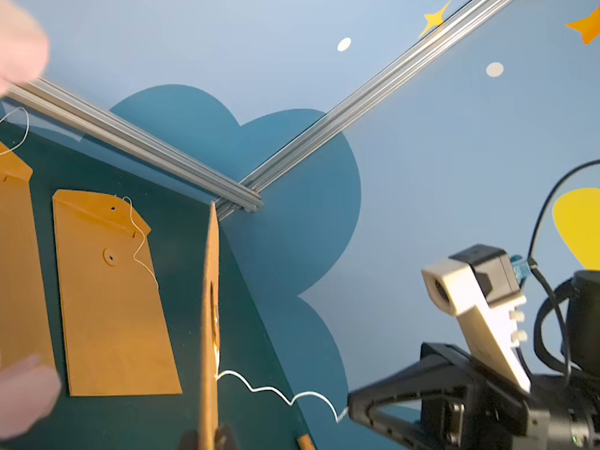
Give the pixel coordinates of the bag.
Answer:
[208, 319]

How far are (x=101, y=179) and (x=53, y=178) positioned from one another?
0.092 meters

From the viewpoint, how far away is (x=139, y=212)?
0.578 metres

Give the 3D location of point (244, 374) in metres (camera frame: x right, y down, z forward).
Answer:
(-0.095, 0.225, 0.628)

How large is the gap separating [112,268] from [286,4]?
16.40 inches

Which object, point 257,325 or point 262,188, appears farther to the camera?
point 262,188

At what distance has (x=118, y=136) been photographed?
0.523 meters

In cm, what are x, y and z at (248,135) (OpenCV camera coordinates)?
(-10.7, -16.2, 75.5)

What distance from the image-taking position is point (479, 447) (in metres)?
0.299

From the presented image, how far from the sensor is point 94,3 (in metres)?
0.397

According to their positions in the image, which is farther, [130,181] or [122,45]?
[130,181]

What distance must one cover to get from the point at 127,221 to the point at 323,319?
1.436ft

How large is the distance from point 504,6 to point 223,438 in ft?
2.886

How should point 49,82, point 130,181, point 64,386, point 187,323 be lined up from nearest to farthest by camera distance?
point 64,386 → point 49,82 → point 187,323 → point 130,181

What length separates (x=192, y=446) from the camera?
0.273 feet

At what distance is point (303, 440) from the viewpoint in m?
0.672

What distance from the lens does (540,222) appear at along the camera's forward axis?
720 millimetres

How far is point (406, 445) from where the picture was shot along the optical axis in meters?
0.305
